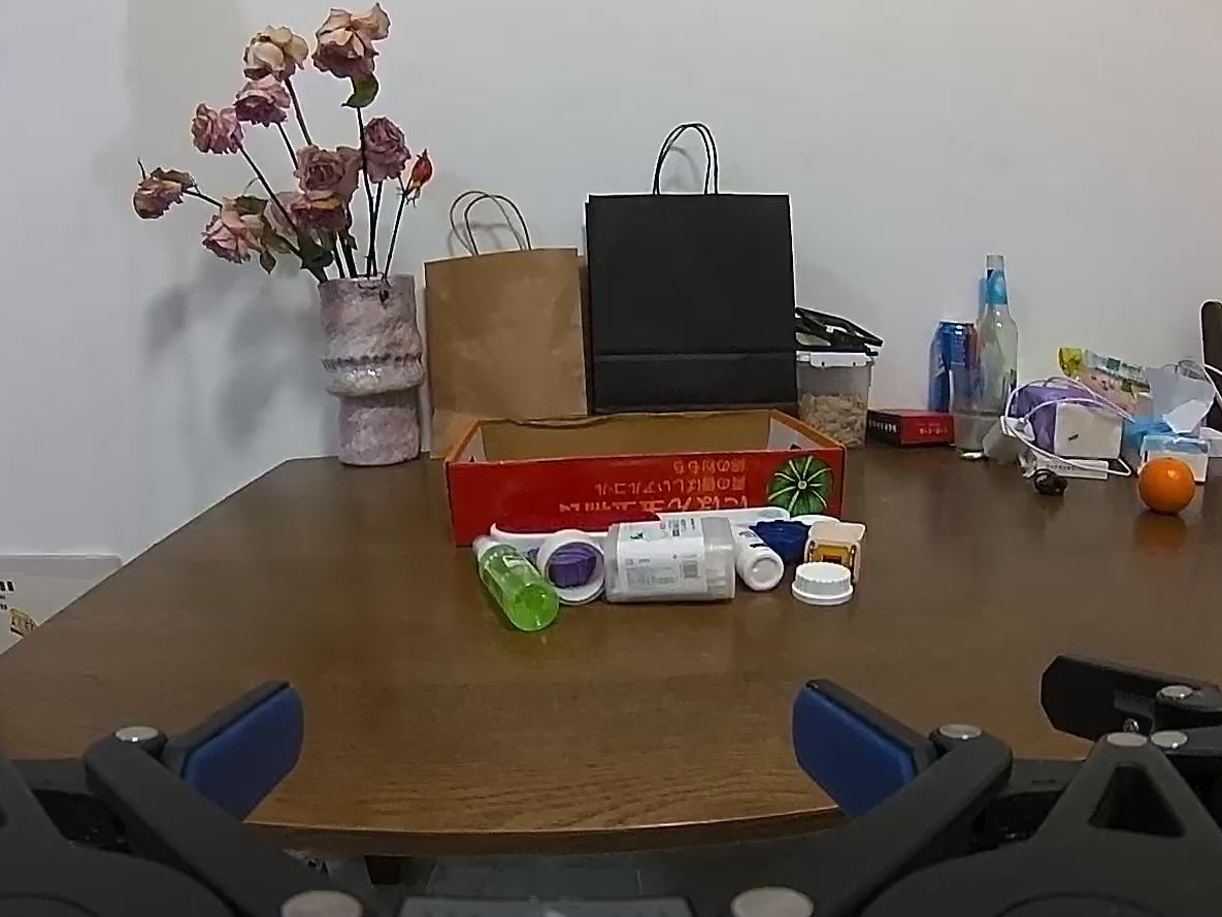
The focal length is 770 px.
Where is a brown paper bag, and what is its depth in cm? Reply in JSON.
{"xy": [504, 314], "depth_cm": 96.9}
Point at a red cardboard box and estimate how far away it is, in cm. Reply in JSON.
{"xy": [614, 467], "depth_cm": 60.2}
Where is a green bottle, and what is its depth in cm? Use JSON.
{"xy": [510, 580], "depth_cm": 47.2}
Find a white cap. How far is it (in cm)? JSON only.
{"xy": [820, 584], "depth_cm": 47.6}
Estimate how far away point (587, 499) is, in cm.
60.7
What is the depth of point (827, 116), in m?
0.935
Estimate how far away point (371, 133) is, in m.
0.792
